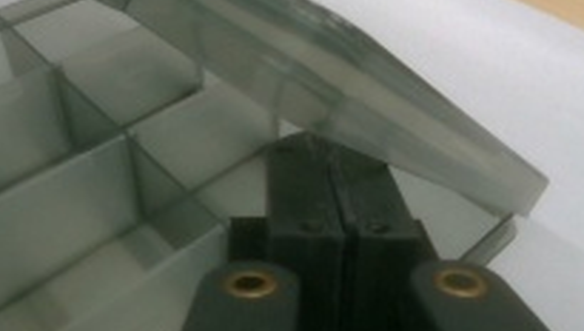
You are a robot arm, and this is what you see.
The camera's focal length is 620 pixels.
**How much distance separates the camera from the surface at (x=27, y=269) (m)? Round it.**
Along the camera's viewing axis, the surface at (x=27, y=269) is 0.19 m out.

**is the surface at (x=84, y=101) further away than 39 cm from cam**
No

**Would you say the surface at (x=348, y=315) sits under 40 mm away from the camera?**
No

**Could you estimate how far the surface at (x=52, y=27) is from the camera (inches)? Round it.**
The depth of the surface at (x=52, y=27) is 10 in.

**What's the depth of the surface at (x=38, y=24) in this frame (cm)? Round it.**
From where the picture was taken, the surface at (x=38, y=24) is about 25 cm away.

